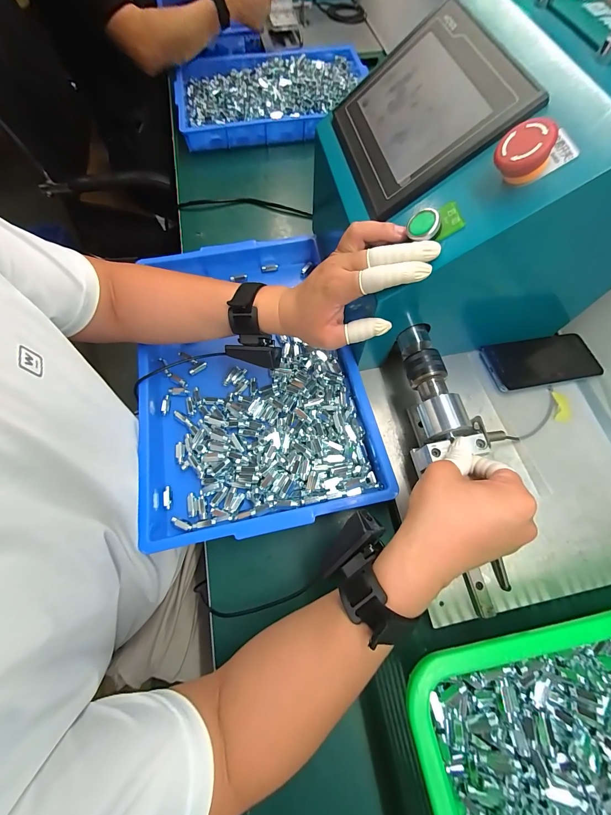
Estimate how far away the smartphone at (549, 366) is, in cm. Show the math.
Edges: (488, 370), (592, 353)
Real size across the view ~ 14.6 cm
Size in the image = sqrt((592 - 488)**2 + (370 - 353)**2) = 105 px
Focal length ~ 310 px
Distance from the camera = focal length * real size / size in the image = 310 * 14.6 / 105 = 43.1 cm
